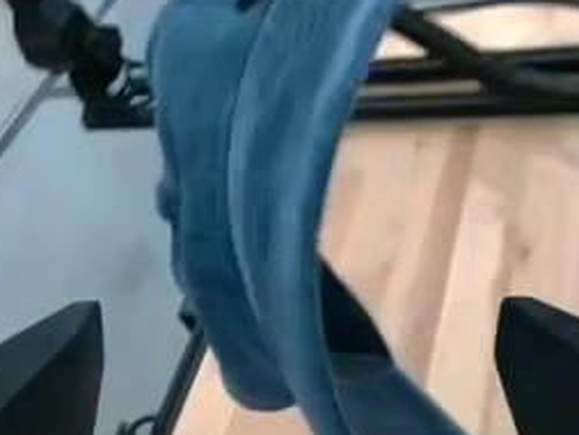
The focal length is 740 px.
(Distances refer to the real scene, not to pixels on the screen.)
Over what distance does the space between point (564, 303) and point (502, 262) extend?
0.194ft

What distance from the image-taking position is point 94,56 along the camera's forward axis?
0.842 metres

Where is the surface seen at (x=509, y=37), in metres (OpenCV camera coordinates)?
(0.220, -0.182, 0.766)

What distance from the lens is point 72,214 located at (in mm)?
2306

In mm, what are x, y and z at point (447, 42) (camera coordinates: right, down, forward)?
(142, -159, 684)

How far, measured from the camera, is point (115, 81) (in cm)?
88.4

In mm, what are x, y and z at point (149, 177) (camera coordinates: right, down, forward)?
(-441, -126, 2294)

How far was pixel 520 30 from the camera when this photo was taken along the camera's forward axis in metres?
0.766

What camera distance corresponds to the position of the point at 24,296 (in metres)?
2.106

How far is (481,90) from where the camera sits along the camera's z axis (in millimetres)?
727

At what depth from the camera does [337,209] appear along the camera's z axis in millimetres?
705

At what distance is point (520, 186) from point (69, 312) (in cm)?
60.1

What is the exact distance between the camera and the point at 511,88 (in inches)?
27.48

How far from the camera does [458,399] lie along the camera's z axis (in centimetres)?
53.9

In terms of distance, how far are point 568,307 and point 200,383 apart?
29.1cm
